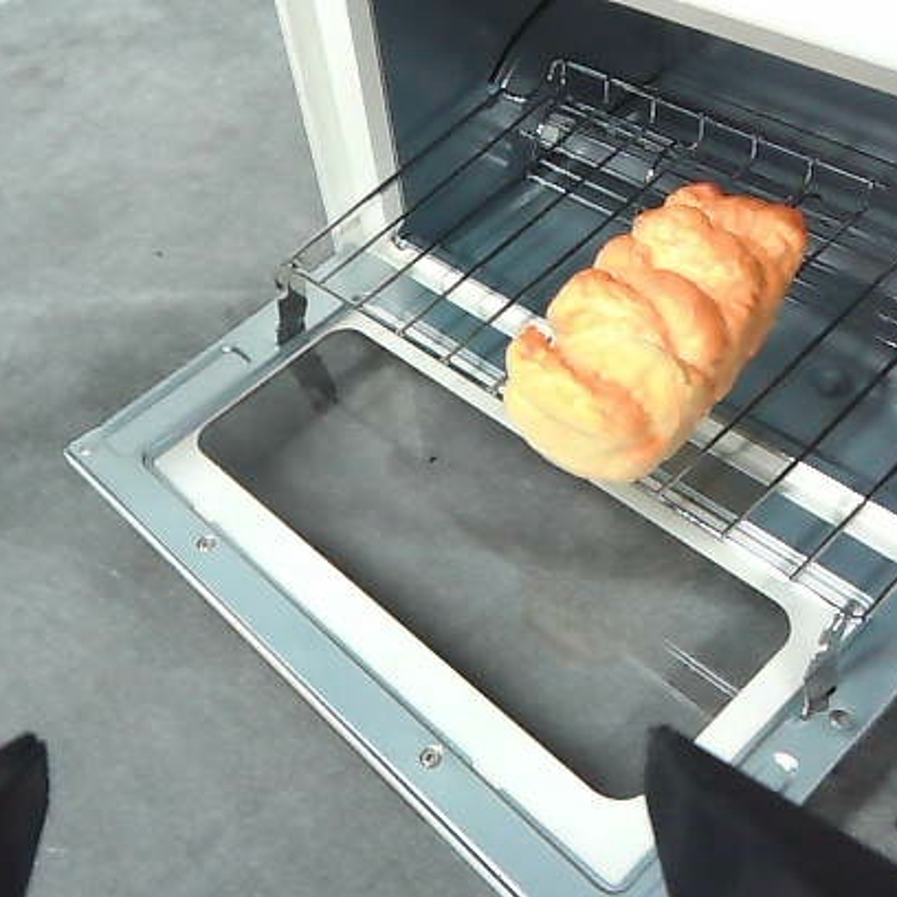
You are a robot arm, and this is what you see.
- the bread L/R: right
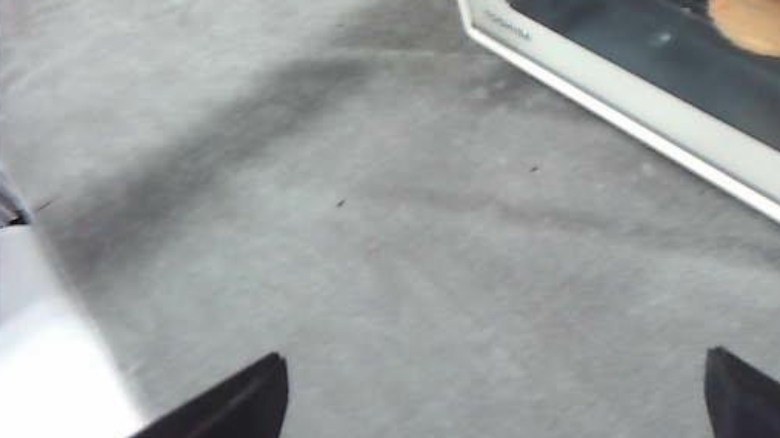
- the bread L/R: right
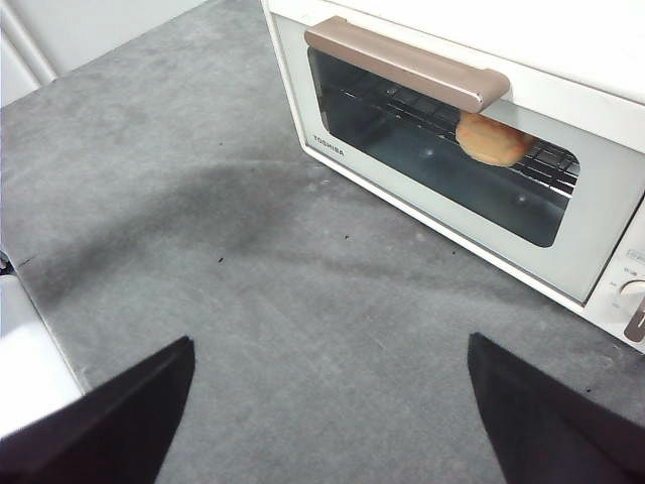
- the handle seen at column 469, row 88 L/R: right
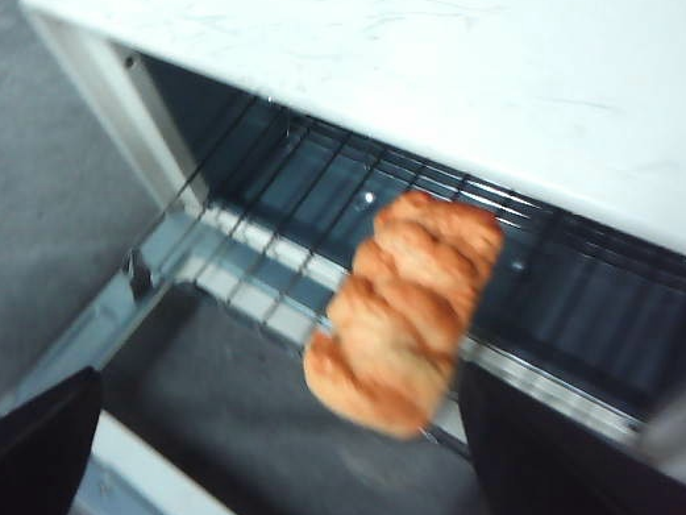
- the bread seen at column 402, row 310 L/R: right
